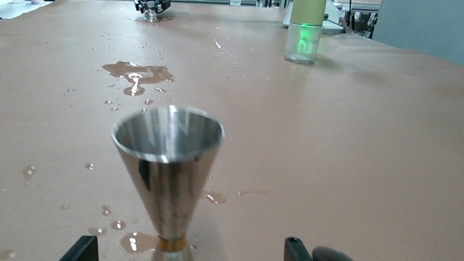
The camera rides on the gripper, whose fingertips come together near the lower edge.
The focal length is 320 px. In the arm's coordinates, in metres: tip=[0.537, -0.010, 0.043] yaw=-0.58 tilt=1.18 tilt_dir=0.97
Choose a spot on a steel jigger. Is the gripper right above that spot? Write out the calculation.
Steel jigger: at (168, 145)
Where the gripper would land: (191, 254)
Error right in the picture ≈ -0.012 m
Error up in the picture ≈ 0.014 m
Picture right, in the arm's axes = (cos(yaw), sin(yaw)) = (cos(-0.58), sin(-0.58)) = (0.836, -0.548)
Picture up, in the arm's axes = (-sin(yaw), cos(yaw)) = (0.548, 0.836)
Move = error right × picture right + error up × picture up = -0.012 × (0.836, -0.548) + 0.014 × (0.548, 0.836) = (-0.002, 0.018) m
Goal = tip + move = (0.537, -0.010) + (-0.002, 0.018) = (0.535, 0.008) m
Length of the move = √((-0.002)² + 0.018²) = 0.018 m
Lined up (within 0.02 m)? 0.018 < 0.02, so yes
